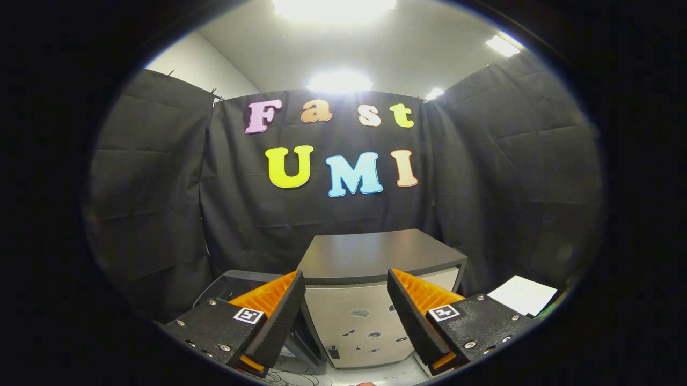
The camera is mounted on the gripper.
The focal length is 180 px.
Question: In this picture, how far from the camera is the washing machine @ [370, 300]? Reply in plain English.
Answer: Close to 31.7 cm.

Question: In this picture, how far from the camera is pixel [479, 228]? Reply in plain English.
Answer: Close to 78.5 cm.

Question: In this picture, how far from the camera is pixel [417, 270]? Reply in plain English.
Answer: Close to 30.8 cm.

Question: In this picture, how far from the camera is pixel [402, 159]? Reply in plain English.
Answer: Close to 116.8 cm.

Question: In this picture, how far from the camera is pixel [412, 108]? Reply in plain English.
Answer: Close to 125.6 cm.

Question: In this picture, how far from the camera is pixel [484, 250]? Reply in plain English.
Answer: Close to 72.8 cm.

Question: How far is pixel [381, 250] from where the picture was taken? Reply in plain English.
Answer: About 41.6 cm from the camera.

